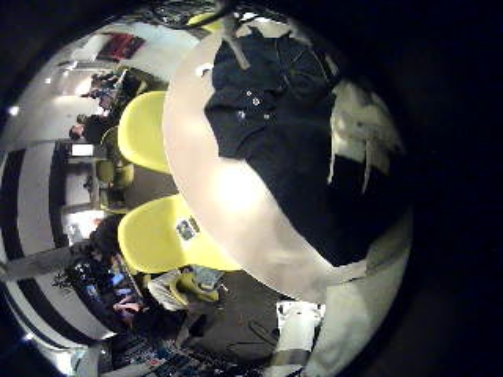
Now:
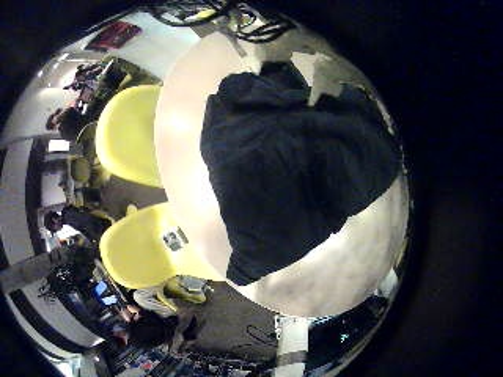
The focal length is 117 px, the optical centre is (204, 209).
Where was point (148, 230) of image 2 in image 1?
[162, 218]
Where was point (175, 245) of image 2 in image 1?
[187, 235]
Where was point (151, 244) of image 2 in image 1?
[165, 232]
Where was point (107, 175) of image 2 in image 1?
[130, 176]
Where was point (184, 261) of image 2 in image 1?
[196, 251]
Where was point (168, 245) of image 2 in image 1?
[181, 234]
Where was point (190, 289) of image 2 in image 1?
[203, 286]
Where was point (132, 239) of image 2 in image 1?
[148, 226]
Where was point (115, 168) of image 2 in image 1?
[132, 157]
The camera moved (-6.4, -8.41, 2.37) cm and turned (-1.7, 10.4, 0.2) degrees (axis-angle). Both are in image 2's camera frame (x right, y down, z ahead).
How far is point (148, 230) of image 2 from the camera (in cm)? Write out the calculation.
Match in image 1: (162, 218)
Lens distortion: small
With the camera's turn undone = (162, 218) rotated by (1.7, -10.4, -0.2) degrees = (136, 215)
Parallax in y = 215 - 230 = -15 px
Pixels from centre = 215 - 209 = 6 px
Depth = (focal length * move down - pixels from centre * move ahead) / parallax = (117 * (-8.41) - 6 * 2.37) / (-15) = (-983.97 - 14.22) / (-15) = -998.19 / (-15) = 66.5 cm
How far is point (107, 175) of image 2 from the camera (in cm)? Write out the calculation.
Match in image 1: (130, 176)
Lens distortion: too large to triangulate
Estimated depth ≈ 183.3 cm
